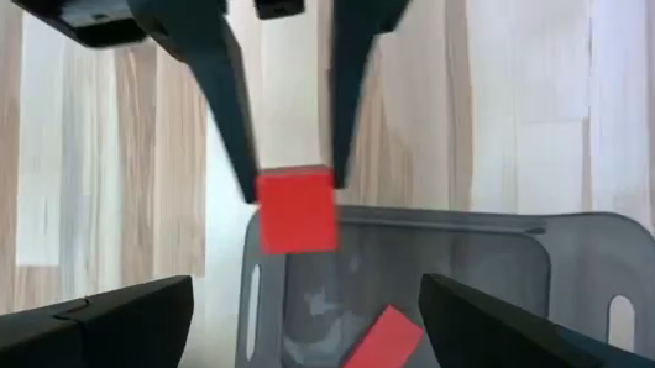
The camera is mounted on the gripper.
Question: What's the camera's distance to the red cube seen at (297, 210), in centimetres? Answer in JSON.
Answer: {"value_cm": 15.4}

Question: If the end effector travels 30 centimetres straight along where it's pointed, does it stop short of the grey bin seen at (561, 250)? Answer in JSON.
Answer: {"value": false}

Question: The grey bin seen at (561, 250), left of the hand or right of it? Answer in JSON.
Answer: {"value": "right"}

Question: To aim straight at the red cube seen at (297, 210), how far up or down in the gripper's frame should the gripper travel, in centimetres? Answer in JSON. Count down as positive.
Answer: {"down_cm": -0.8}

